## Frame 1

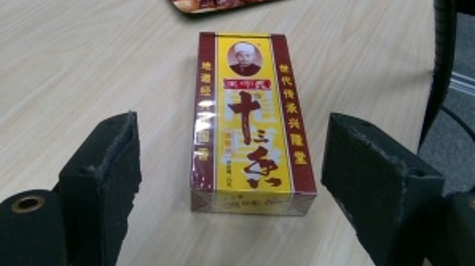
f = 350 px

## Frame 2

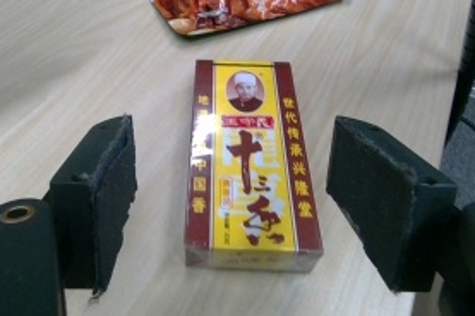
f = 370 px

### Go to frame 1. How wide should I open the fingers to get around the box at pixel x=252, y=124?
5.7 centimeters.

